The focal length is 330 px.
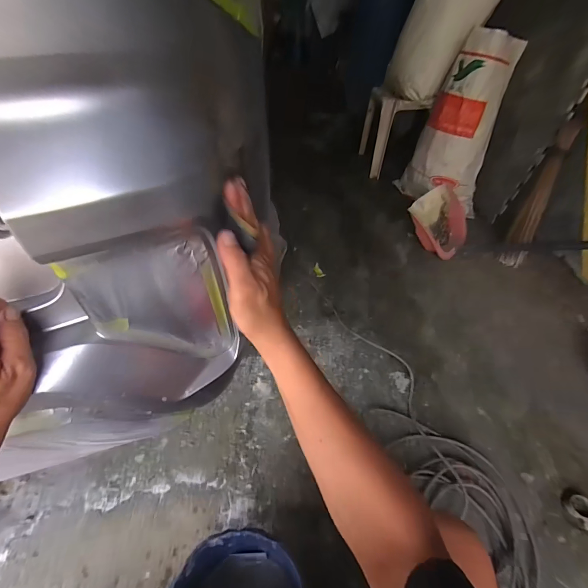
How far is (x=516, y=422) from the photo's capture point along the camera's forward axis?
2.902ft

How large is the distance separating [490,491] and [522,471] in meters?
0.15

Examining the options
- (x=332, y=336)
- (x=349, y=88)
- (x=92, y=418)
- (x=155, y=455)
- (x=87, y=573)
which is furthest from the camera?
(x=349, y=88)

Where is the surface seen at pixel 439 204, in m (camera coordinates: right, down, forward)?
(0.623, -0.381, 1.417)

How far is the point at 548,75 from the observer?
1.29 m

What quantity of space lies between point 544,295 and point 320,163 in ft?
6.16

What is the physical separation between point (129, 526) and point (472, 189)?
177.8 centimetres

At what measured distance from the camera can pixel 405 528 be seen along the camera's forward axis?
0.30 meters

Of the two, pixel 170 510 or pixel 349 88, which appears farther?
pixel 349 88

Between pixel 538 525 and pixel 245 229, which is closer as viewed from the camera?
pixel 245 229

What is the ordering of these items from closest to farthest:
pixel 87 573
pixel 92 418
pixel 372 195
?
pixel 92 418
pixel 87 573
pixel 372 195

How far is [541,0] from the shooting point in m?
1.27

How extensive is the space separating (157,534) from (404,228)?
4.714 feet

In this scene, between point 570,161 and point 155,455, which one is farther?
point 570,161

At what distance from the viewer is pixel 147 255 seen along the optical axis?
326 mm

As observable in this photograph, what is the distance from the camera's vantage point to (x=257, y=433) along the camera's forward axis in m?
0.92

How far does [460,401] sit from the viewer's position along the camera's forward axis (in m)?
0.97

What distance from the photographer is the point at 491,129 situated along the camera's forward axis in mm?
1447

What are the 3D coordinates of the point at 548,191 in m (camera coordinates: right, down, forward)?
(0.963, -0.387, 1.256)

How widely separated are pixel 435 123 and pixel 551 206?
1.999 feet

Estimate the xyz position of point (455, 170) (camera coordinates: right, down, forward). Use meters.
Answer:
(0.742, -0.567, 1.529)

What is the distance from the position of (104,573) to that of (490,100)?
77.50 inches

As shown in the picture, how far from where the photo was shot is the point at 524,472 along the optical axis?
0.86 meters
